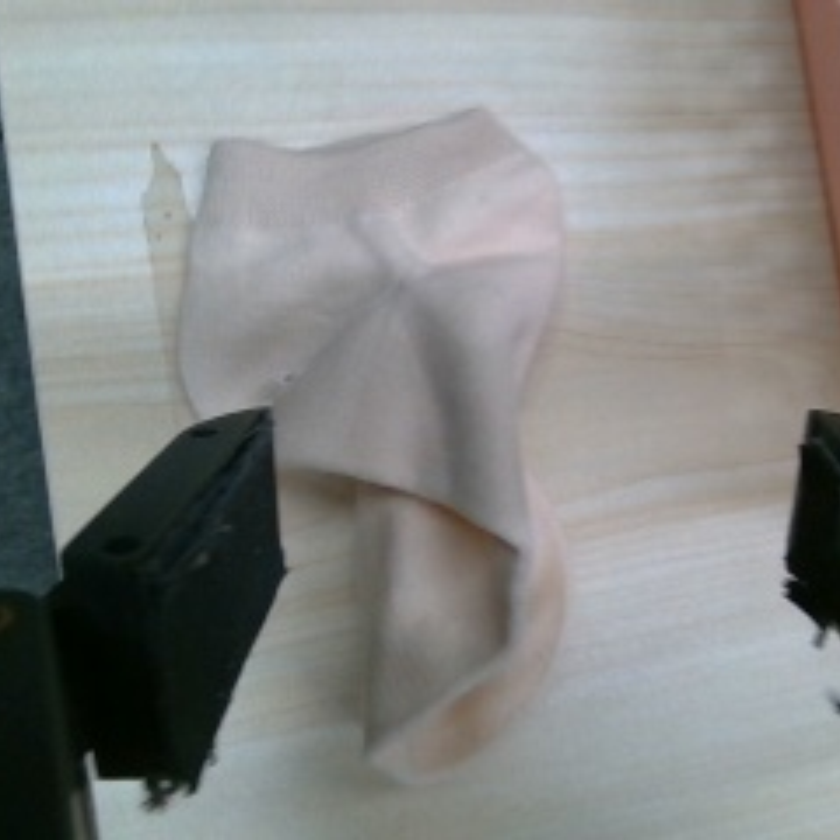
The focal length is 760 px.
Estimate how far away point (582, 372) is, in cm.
17.8
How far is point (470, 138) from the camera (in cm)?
17.5
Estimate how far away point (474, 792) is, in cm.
17.0
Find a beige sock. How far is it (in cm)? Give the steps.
Location: (372, 278)
Edge pixels: (371, 138), (371, 761)
Size in the image = 761 - 138 = 623 px
Actual size: about 13.5 cm
Depth = focal length * actual size / size in the image = 760 * 13.5 / 623 = 16.5 cm
